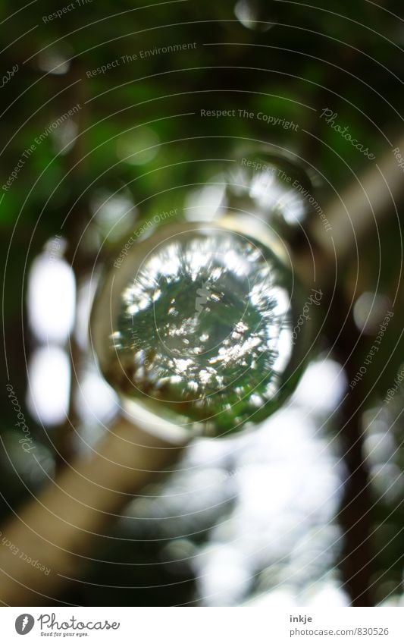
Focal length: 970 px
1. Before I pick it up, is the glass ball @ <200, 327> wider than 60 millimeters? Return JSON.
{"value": false}
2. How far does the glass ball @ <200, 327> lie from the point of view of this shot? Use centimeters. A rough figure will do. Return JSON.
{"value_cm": 15}
